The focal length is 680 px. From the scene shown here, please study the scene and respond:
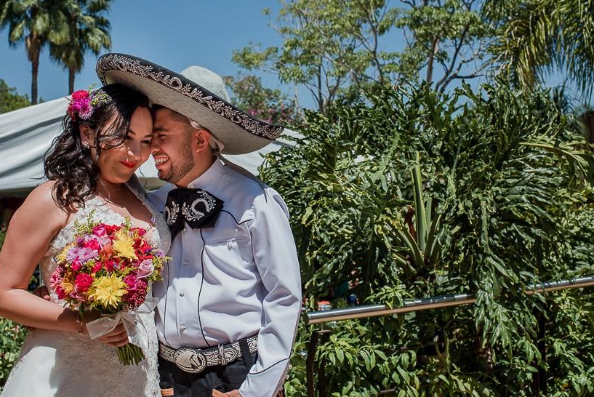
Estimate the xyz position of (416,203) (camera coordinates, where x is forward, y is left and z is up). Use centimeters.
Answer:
(287, -50, -2)

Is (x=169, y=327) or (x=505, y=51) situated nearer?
(x=169, y=327)

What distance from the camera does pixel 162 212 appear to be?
2143 mm

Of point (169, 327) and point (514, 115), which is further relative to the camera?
point (514, 115)

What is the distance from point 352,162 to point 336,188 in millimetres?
187

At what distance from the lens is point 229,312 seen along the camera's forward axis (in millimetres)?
1929

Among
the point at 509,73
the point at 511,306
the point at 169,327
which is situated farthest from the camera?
the point at 509,73

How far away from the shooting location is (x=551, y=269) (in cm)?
317

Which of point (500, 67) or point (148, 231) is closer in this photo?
point (148, 231)

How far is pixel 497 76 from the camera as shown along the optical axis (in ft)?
11.3

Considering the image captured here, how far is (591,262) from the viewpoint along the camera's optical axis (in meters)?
3.51

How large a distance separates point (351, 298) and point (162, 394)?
130 inches

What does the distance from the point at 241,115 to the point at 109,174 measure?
16.8 inches

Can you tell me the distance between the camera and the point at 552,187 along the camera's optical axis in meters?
2.95

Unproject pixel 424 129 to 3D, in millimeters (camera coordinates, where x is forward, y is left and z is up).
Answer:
(3028, -566, 304)

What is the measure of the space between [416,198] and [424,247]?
9.3 inches

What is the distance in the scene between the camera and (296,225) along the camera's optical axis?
2900 millimetres

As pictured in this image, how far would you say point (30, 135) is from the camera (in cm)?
472

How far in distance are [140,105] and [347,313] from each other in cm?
103

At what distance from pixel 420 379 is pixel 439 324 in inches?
9.9

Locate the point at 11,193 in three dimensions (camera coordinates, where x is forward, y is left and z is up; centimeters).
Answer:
(517, 218, 4)

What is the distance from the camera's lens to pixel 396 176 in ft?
9.44

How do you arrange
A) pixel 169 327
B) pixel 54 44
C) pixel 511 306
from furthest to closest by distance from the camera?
pixel 54 44
pixel 511 306
pixel 169 327
